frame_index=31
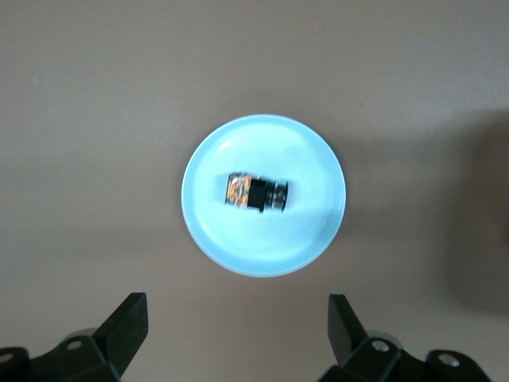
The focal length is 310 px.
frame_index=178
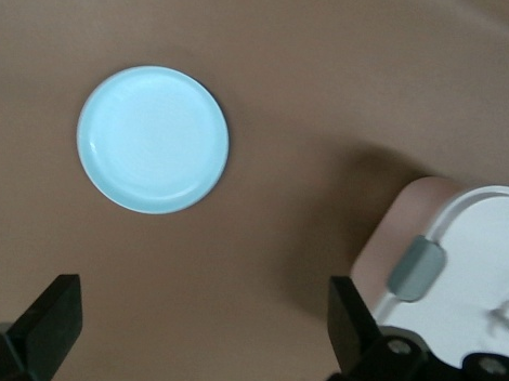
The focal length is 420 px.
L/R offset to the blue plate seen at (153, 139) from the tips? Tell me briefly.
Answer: Close to 8.9 centimeters left.
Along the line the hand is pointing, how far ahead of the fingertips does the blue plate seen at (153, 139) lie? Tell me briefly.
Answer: Roughly 37.4 centimeters.
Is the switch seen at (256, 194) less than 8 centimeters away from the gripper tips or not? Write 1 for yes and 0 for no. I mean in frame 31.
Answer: 0
